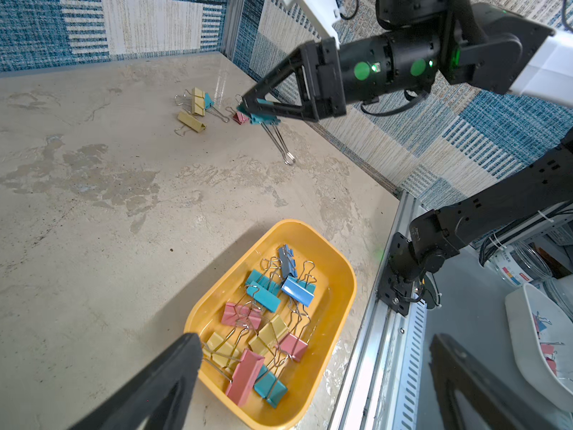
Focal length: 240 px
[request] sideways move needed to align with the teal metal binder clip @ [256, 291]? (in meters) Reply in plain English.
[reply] Taken left-right from the claw, the teal metal binder clip @ [256, 291] is located 0.087 meters to the left.
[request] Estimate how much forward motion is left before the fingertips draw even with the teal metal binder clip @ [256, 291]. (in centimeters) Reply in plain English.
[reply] Moving straight along its axis, the tool tip reaches the level of the teal metal binder clip @ [256, 291] after 19.1 centimeters.
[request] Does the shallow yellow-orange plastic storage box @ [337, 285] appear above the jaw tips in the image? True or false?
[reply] True.
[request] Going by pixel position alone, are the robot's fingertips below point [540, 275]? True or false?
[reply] True.
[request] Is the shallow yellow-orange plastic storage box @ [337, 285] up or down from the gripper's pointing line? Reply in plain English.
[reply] In the end effector's frame, the vertical direction toward the shallow yellow-orange plastic storage box @ [337, 285] is down.
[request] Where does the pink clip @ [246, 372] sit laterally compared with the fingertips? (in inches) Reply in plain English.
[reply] The side-to-side move that centers the gripper on the pink clip @ [246, 372] is 3.3 inches to the left.
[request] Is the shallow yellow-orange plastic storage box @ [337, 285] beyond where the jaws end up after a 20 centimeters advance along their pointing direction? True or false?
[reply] True.
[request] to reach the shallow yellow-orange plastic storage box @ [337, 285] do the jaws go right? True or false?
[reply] True.
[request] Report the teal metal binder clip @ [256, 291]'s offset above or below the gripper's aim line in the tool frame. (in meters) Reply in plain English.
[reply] The up/down offset of the teal metal binder clip @ [256, 291] from the tool axis, in the tool frame, is 0.163 meters down.
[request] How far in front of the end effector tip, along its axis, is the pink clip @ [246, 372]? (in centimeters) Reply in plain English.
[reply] To be level with the pink clip @ [246, 372], the gripper must still advance 10.8 centimeters.
